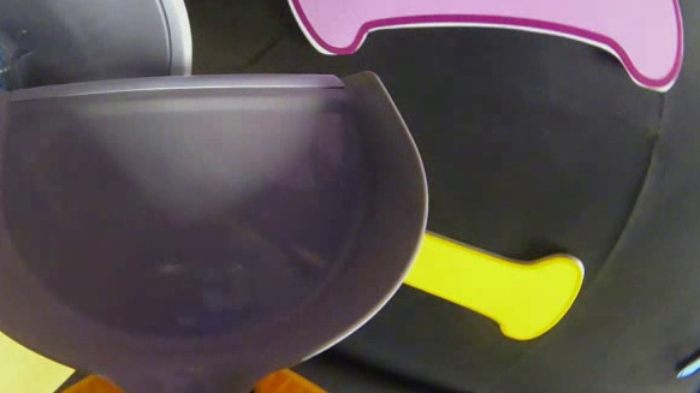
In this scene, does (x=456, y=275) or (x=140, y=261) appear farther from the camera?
(x=456, y=275)

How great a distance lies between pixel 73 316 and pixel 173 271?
0.049m

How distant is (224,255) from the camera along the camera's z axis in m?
0.160

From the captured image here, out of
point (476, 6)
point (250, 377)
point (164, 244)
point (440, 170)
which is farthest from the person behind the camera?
point (440, 170)

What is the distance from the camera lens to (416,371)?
1.809 feet

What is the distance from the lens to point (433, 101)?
0.293 meters

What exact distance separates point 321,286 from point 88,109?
141mm

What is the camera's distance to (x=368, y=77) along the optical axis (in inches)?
7.50

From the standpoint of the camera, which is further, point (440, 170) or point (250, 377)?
point (440, 170)

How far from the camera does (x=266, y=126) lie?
6.88 inches

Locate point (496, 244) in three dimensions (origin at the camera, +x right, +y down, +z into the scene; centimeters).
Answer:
(14.4, 4.9, 34.7)

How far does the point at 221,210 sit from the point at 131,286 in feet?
0.182

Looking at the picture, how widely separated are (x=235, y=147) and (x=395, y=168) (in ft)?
0.245

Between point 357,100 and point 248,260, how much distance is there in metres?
0.105

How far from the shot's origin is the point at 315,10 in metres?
0.281

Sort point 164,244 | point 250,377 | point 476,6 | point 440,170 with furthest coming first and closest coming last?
point 440,170, point 476,6, point 164,244, point 250,377

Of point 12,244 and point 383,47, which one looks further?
point 383,47

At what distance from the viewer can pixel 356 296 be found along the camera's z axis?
0.148 meters

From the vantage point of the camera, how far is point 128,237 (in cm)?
14.4

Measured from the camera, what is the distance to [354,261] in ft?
0.560

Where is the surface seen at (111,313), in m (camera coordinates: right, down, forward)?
(-0.093, 0.057, 0.128)

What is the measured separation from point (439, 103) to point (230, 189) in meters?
0.195

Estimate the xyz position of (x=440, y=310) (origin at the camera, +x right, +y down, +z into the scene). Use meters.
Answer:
(0.120, 0.148, 0.440)
